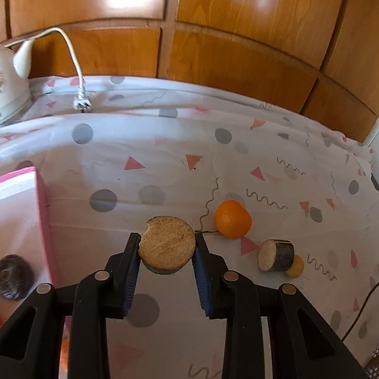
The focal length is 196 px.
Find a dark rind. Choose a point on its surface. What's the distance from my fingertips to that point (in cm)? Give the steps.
Where the fingertips would meet: at (164, 238), depth ≈ 13.1 cm
Dark rind: at (167, 244), depth ≈ 10.1 cm
Ahead = object depth − fingertip depth = 10.1 − 13.1 = -3.0 cm
Right of the fingertips ≈ 0.2 cm
Down from the fingertips ≈ -0.4 cm
Total distance = √(ahead² + right² + down²) = √((-3.0)² + 0.2² + (-0.4)²) = 3.0 cm
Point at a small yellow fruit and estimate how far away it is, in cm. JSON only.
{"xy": [296, 266], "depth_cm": 16.2}
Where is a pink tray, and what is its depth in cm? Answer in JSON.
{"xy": [41, 206], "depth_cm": 16.2}
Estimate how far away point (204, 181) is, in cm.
24.6
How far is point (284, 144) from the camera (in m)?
0.315
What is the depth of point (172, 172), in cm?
24.7
